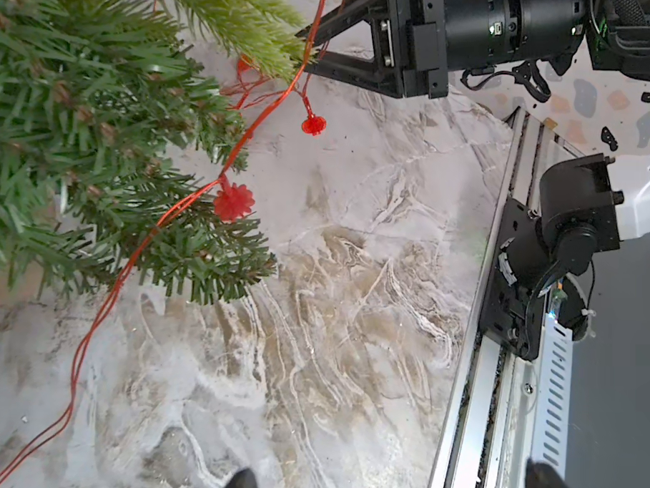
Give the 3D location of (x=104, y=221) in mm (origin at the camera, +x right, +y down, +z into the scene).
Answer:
(-85, -9, 206)

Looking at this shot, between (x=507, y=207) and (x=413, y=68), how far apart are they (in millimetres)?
344

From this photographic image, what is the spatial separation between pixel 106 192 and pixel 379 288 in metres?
0.308

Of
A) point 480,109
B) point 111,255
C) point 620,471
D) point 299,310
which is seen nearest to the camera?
point 111,255

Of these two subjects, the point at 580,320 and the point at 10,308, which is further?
the point at 580,320

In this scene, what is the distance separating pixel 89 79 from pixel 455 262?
41.2 cm

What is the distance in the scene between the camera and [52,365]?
345 mm

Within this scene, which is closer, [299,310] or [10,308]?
[10,308]

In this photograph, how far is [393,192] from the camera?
0.532 m

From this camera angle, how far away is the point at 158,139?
0.182 metres

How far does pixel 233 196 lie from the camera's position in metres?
0.237

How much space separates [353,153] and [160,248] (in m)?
0.357

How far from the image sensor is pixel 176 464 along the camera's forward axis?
0.339m

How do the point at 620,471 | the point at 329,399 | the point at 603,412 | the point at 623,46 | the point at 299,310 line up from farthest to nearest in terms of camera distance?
the point at 603,412
the point at 620,471
the point at 299,310
the point at 329,399
the point at 623,46

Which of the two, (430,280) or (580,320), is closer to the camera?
(430,280)

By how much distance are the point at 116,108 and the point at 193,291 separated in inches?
3.25

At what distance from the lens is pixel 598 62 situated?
299 millimetres

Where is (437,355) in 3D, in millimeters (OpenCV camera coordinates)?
(109, 98, 450)

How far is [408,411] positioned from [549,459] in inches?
5.97

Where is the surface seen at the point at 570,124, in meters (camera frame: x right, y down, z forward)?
(0.397, -0.180, 0.717)

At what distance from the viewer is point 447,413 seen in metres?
0.424

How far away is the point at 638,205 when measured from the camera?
40.1cm

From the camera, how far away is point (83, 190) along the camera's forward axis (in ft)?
0.616
